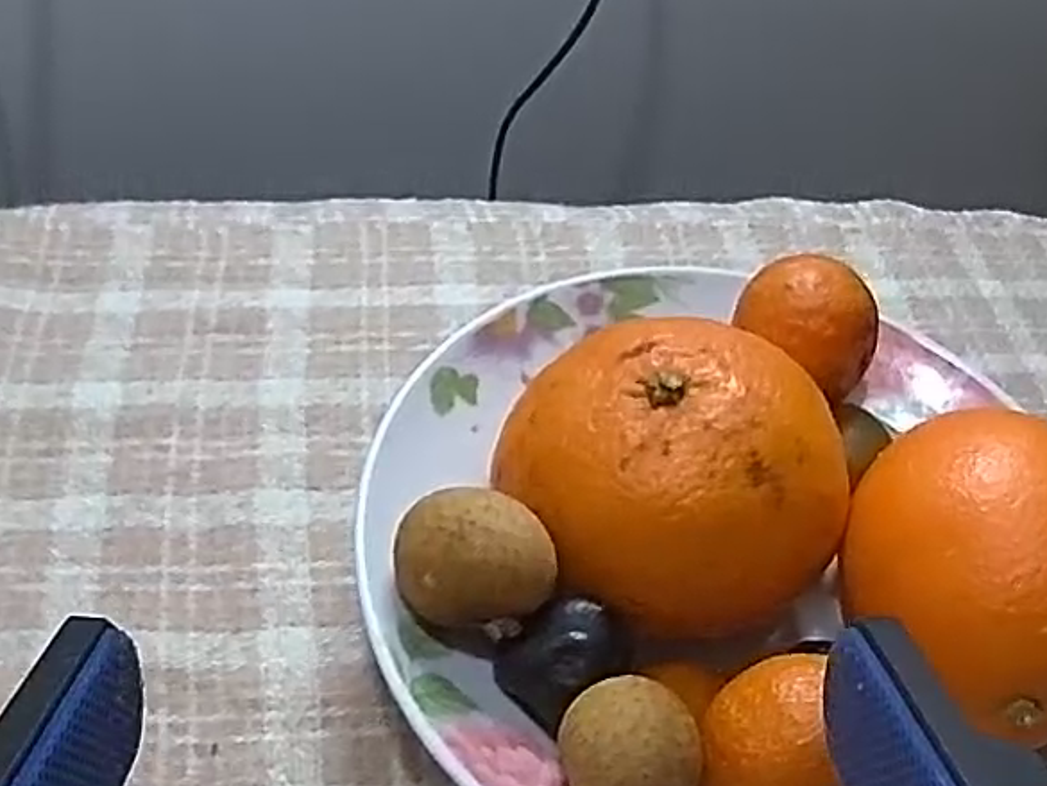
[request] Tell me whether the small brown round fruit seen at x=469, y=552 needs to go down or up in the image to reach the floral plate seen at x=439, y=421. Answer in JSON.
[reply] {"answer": "up"}
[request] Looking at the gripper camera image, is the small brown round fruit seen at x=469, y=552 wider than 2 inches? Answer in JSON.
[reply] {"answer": false}
